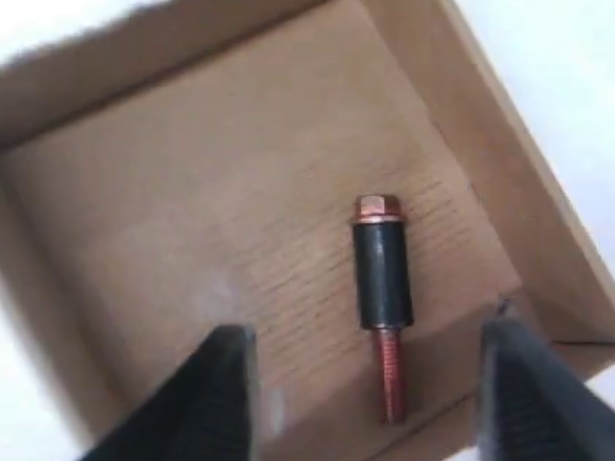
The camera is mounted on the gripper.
[request] From where this photo was taken, how far away is the spot at x=370, y=366?
[reply] Maybe 273 mm.
[request] Estimate the distance between the camera and the spot at x=83, y=167.
[reply] 273 mm or so.
[request] From where this photo was taken, how far away is the spot at x=489, y=29?
[reply] Its depth is about 287 mm.
[request] Depth to the spot at x=459, y=289, please.
[reply] Looks like 277 mm.
[request] How far away does the box floor at pixel x=189, y=219 sit from the point where this was shot?
[reply] Approximately 275 mm.
